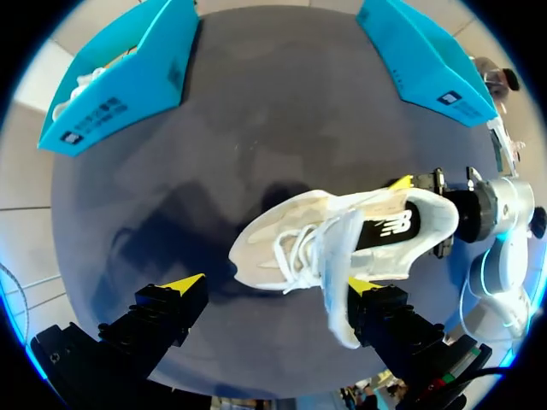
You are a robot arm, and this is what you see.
<question>Guess how far pixel (355,298) is from the lens. (Unit: centimeters) Number only.</question>
<answer>8</answer>
<question>Guess how far pixel (225,63) is from the lens. (Unit: centimeters) Number only.</question>
<answer>23</answer>
<question>Guess how far pixel (307,76) is from the lens. (Unit: centimeters) Number only.</question>
<answer>24</answer>
<question>Guess how far pixel (200,341) is from the lens. (Unit: centimeters) Number only.</question>
<answer>25</answer>
<question>Guess how far pixel (392,182) is from the lens. (Unit: centimeters) Number only.</question>
<answer>24</answer>
<question>Guess how far pixel (314,157) is from the lens. (Unit: centimeters) Number only.</question>
<answer>24</answer>
